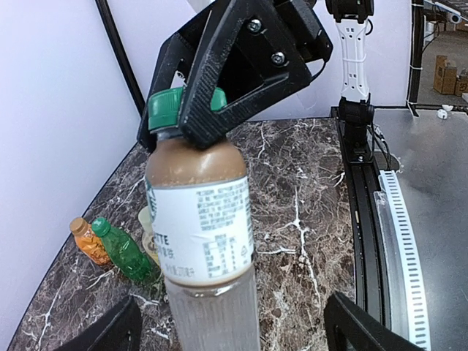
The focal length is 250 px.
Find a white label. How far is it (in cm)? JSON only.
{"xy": [202, 223], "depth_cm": 10.4}
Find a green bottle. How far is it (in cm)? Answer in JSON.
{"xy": [126, 255], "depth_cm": 40.8}
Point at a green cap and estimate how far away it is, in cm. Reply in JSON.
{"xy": [164, 102], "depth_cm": 10.5}
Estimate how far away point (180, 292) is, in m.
0.115
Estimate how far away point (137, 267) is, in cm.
43.6
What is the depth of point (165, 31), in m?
0.748
